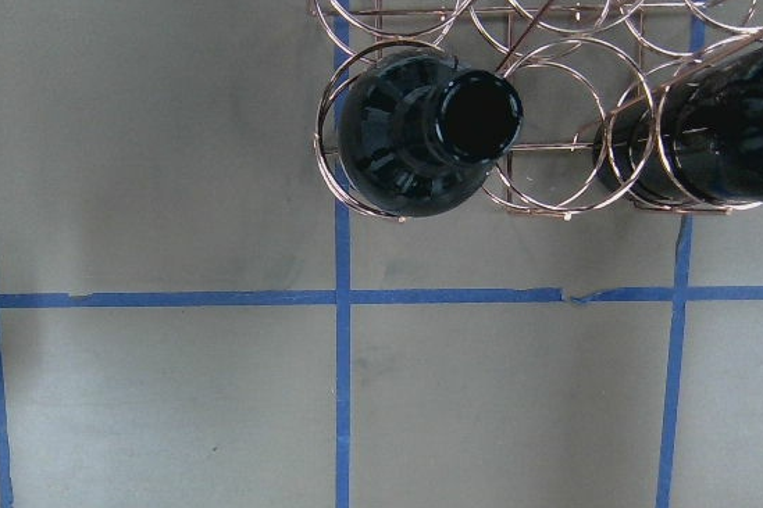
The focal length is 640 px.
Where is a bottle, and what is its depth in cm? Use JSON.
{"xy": [430, 121], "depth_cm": 18.8}
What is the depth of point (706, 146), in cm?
30.1
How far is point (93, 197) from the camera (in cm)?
43.4
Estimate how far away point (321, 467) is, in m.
0.467
